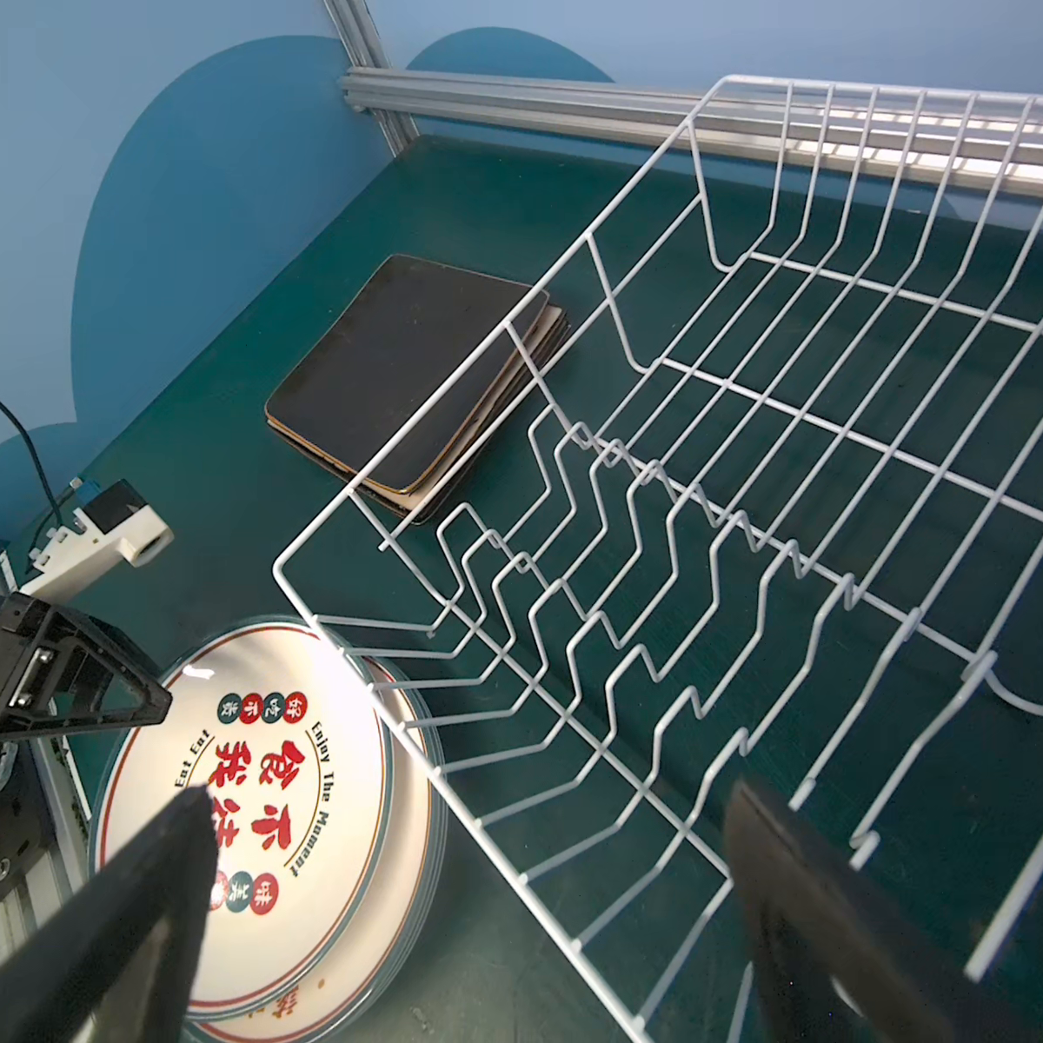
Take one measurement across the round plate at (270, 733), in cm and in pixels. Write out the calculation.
Actual size ≈ 19.4 cm
Edge pixels: (169, 677), (333, 942)
Apparent size = sqrt((333 - 169)^2 + (942 - 677)^2) = 312 px
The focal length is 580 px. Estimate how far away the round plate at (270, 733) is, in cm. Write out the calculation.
Depth = focal length * actual size / apparent size = 580 * 19.4 / 312 = 36.1 cm
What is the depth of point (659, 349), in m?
0.445
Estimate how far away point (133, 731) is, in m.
0.406
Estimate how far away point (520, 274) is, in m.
0.572
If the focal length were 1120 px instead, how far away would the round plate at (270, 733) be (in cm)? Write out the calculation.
Depth = focal length * actual size / apparent size = 1120 * 19.4 / 312 = 69.6 cm
